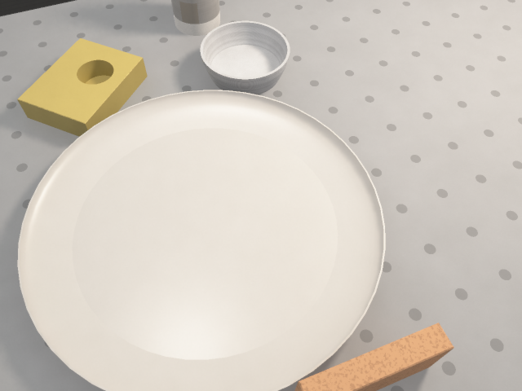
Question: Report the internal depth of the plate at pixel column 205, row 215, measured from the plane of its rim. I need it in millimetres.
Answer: 16 mm

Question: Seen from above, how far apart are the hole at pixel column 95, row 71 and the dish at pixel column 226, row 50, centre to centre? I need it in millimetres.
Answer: 146 mm

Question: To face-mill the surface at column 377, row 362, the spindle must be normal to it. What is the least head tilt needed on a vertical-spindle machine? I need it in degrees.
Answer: 0°

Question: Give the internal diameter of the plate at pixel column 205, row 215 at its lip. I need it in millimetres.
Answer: 275 mm

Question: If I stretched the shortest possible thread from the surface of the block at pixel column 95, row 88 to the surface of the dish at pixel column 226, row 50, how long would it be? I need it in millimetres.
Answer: 57 mm

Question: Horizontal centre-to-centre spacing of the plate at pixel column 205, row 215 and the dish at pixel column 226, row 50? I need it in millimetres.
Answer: 190 mm

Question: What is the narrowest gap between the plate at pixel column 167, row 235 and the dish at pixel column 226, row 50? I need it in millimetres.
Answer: 8 mm

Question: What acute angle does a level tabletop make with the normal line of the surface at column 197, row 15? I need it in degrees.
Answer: 0°

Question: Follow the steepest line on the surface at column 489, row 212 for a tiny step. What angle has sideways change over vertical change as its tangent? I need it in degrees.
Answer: 90°

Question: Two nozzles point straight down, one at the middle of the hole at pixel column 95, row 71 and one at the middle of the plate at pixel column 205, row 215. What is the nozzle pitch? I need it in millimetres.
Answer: 195 mm

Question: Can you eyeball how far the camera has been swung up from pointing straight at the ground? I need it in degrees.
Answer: 34°

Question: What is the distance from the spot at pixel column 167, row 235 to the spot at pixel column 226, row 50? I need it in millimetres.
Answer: 225 mm

